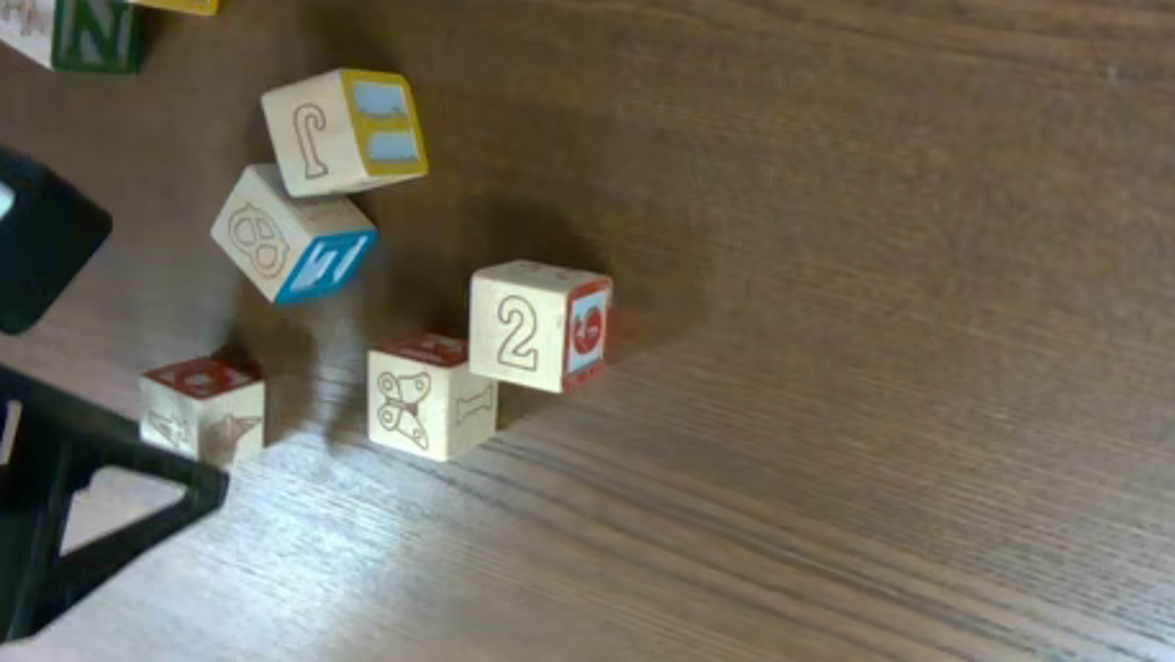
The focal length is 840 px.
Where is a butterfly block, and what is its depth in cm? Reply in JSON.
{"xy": [434, 401], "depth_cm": 24.9}
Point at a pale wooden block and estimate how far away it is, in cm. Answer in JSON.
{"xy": [542, 306], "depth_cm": 22.7}
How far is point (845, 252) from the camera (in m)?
0.225
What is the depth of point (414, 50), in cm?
25.3
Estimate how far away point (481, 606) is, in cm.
30.6
